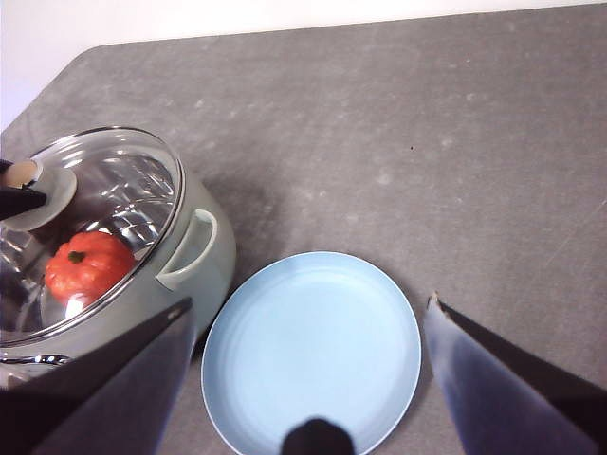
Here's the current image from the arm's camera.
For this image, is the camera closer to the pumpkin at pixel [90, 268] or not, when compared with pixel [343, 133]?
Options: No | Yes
Yes
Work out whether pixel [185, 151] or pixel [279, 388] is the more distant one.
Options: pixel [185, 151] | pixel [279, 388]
pixel [185, 151]
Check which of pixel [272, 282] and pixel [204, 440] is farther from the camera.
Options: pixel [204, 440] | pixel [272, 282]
pixel [272, 282]
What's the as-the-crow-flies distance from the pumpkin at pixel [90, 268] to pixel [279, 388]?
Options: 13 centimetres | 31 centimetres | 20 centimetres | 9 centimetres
20 centimetres
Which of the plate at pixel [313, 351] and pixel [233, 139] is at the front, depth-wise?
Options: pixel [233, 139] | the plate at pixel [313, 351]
the plate at pixel [313, 351]
